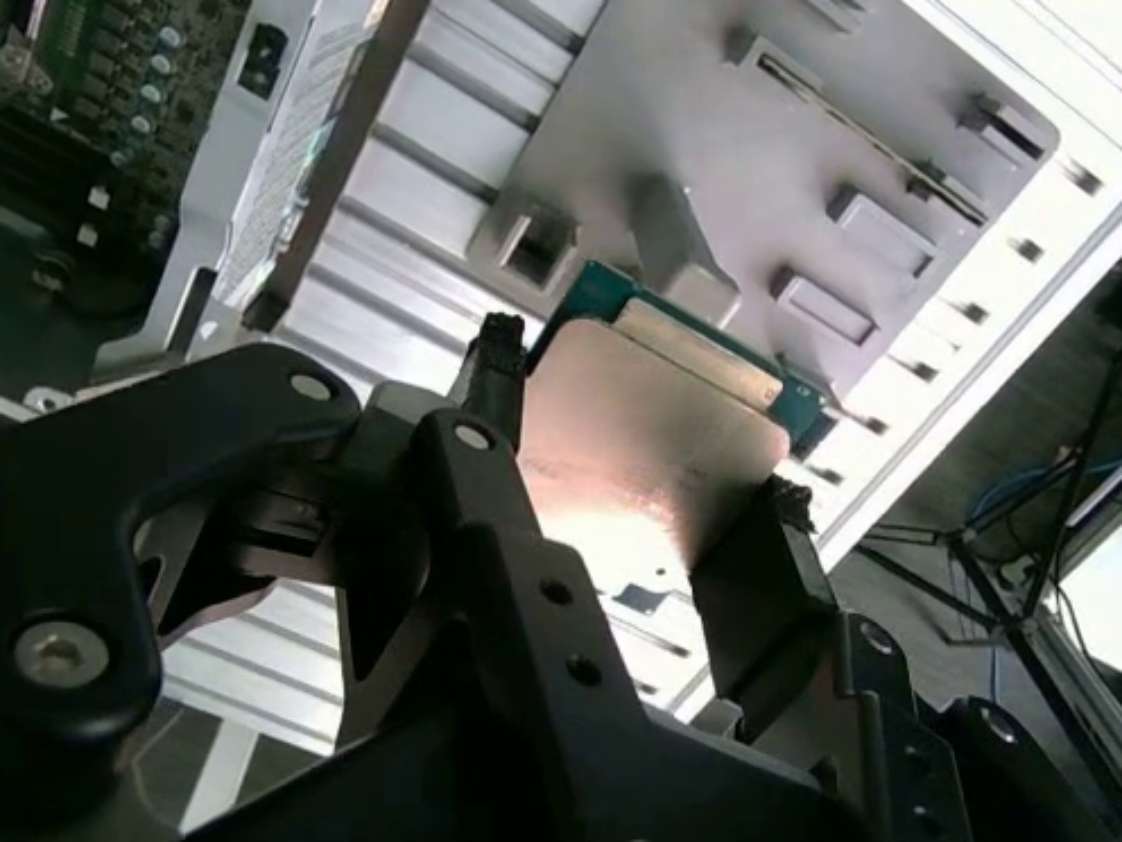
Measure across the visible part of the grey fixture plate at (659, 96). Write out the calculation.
Actual size ≈ 21.6 cm
Edge pixels: (571, 71), (942, 284)
Apparent size = sqrt((942 - 571)^2 + (284 - 71)^2) = 428 px
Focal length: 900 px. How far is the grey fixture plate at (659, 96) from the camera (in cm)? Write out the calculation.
Depth = focal length * actual size / apparent size = 900 * 21.6 / 428 = 45.4 cm
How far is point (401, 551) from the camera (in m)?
0.106
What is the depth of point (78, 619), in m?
0.066
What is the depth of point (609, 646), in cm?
8.3
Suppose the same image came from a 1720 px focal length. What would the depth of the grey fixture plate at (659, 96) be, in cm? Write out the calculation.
Depth = focal length * actual size / apparent size = 1720 * 21.6 / 428 = 86.8 cm
